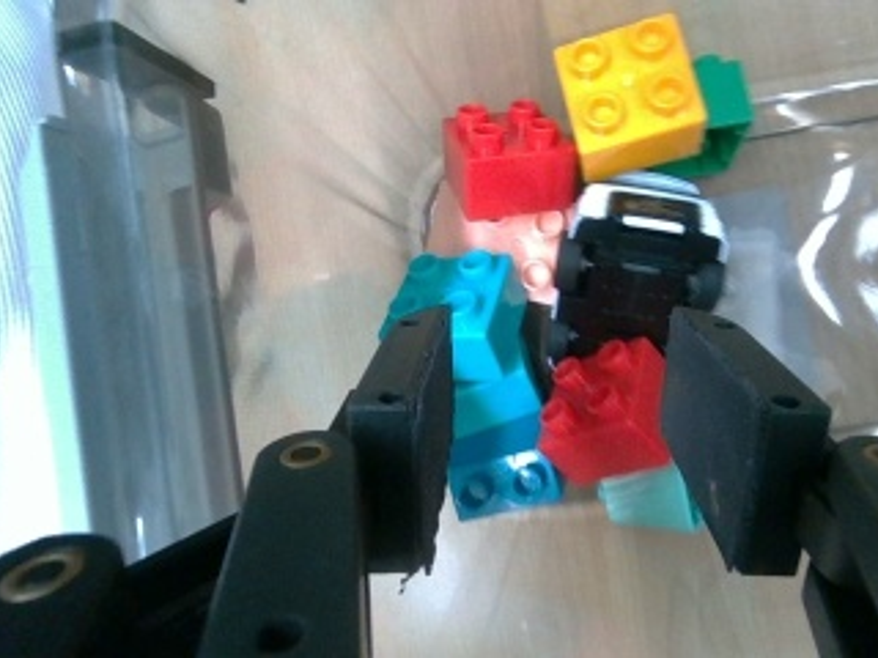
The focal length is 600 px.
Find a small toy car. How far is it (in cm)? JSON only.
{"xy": [640, 259], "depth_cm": 15.2}
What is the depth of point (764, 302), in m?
0.194
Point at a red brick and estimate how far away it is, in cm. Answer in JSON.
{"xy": [508, 157], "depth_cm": 15.8}
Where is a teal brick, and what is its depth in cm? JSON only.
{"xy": [470, 341], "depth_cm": 15.4}
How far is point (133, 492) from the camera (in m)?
0.101
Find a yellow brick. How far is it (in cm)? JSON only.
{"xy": [629, 75], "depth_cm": 14.8}
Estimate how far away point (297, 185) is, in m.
0.214
